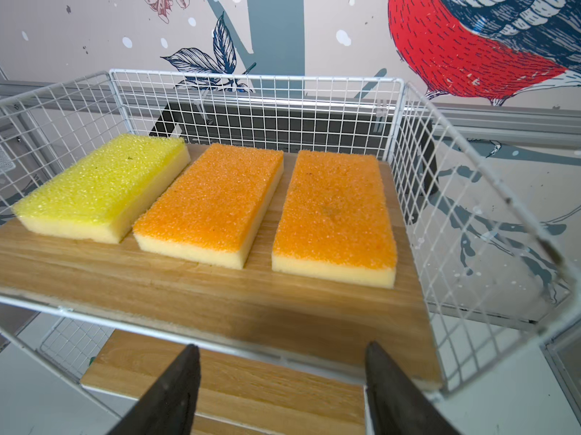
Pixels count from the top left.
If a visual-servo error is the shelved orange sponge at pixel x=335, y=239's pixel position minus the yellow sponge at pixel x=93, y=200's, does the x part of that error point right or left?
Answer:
Right.
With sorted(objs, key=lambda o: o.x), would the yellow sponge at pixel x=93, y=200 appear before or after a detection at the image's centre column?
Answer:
Before.
